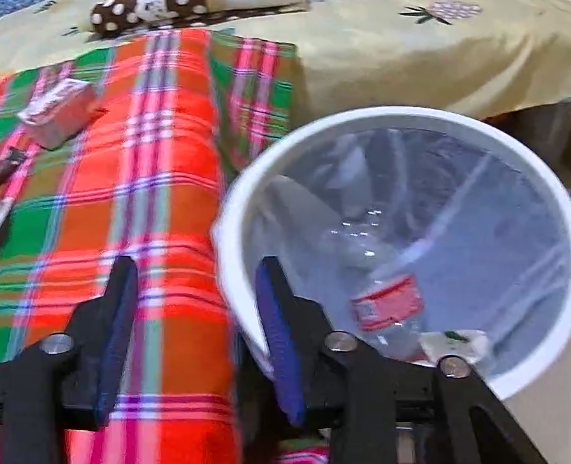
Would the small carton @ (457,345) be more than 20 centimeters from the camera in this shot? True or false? true
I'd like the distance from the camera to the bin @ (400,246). approximately 38.4 centimeters
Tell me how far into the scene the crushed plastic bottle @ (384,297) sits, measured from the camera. approximately 31.0 centimeters
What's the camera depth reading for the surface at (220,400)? approximately 17.7 centimeters
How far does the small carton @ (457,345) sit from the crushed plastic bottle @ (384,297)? approximately 7.4 centimeters
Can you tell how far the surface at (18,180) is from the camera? approximately 28.8 centimeters
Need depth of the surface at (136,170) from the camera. approximately 27.9 centimeters
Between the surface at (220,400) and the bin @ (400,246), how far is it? approximately 26.1 centimeters
